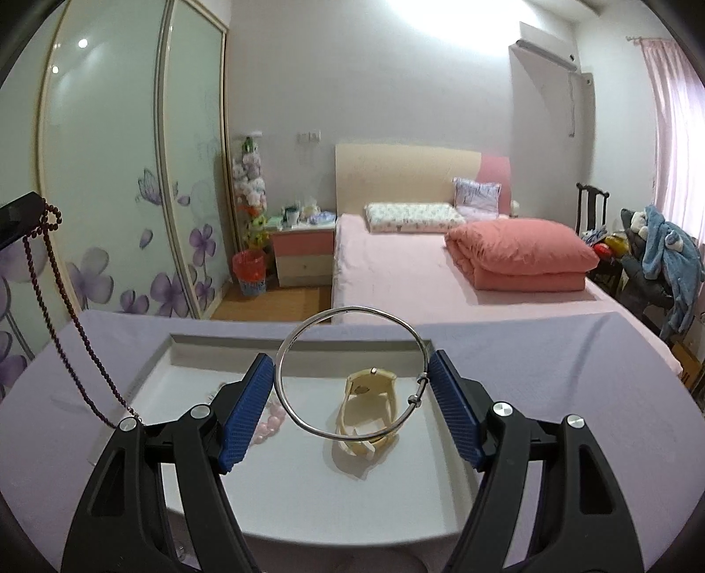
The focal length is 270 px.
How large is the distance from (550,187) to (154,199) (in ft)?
10.266

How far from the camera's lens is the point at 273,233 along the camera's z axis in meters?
1.861

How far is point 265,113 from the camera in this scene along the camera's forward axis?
1748 mm

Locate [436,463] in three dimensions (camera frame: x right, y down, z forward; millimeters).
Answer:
(71, 148, 185)

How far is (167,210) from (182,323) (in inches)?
48.12

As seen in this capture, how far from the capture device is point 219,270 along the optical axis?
1886mm

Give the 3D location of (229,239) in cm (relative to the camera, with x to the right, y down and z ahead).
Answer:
(-100.8, -38.5, 206.8)

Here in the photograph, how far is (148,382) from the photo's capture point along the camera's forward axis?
0.236m

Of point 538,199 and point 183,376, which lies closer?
point 183,376

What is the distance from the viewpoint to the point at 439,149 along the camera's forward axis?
1.860 m

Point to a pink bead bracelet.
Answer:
(269,421)

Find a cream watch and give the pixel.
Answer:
(368, 412)

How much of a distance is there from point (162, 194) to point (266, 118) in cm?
108.1

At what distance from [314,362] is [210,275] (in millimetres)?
1743

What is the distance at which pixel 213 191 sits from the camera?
172.9 centimetres

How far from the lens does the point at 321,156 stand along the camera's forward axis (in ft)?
6.328

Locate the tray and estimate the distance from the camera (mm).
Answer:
(309,498), 161 mm

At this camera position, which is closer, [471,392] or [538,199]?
[471,392]

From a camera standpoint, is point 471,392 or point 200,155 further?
point 200,155

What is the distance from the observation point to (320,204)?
2.093 meters

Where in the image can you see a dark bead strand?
[72, 314]
